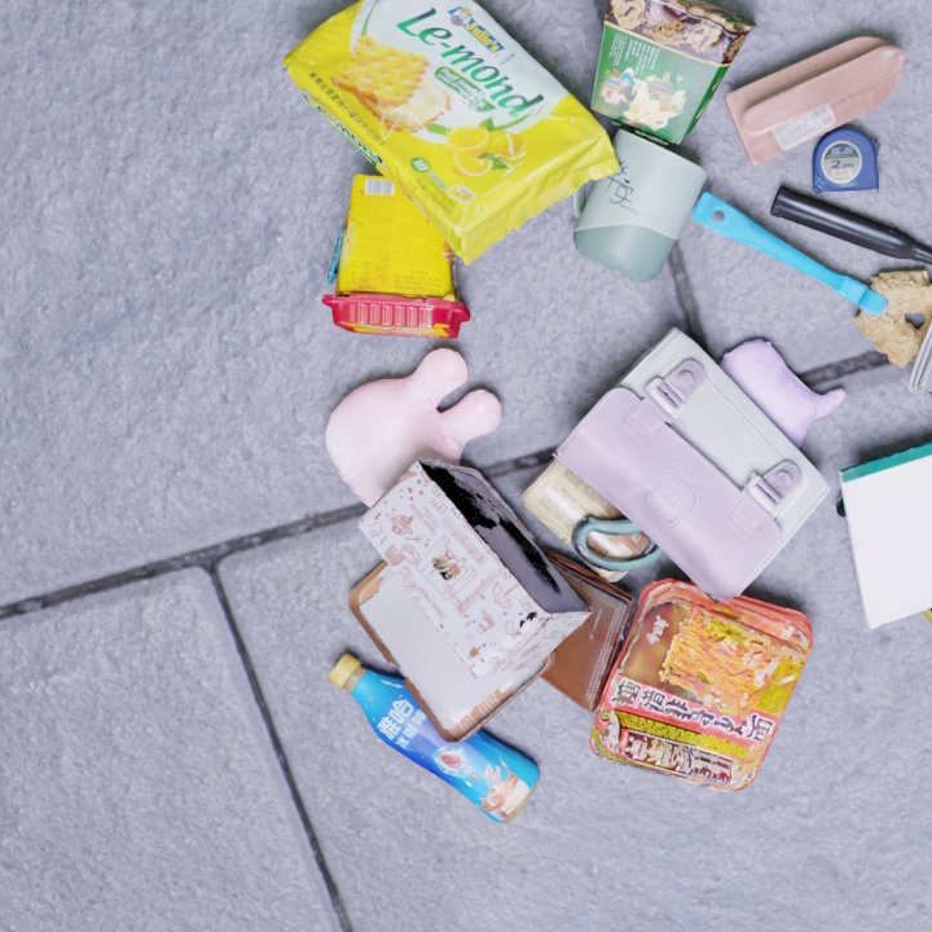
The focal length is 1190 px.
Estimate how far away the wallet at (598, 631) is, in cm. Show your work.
Edge pixels: (584, 566), (584, 709)
Actual size across the view ≈ 13.0 cm
Apparent size = 709 − 566 = 143 px
Distance = focal length × actual size ÷ apparent size = 1190 × 13.0 ÷ 143 = 108.2 cm
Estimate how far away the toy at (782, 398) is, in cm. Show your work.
Edge pixels: (744, 341), (821, 418)
Actual size across the view ≈ 9.5 cm
Apparent size = √((821 − 744)² + (418 − 341)²) = 109 px
Distance = focal length × actual size ÷ apparent size = 1190 × 9.5 ÷ 109 = 103.7 cm
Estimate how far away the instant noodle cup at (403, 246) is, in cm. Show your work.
Edge pixels: (378, 175), (378, 334)
Actual size across the view ≈ 13.5 cm
Apparent size = 334 − 175 = 159 px
Distance = focal length × actual size ÷ apparent size = 1190 × 13.5 ÷ 159 = 101.0 cm
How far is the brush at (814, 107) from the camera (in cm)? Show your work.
Edge pixels: (737, 130), (904, 52)
Actual size across the view ≈ 15.1 cm
Apparent size = √((904 − 737)² + (130 − 52)²) = 184 px
Distance = focal length × actual size ÷ apparent size = 1190 × 15.1 ÷ 184 = 97.7 cm
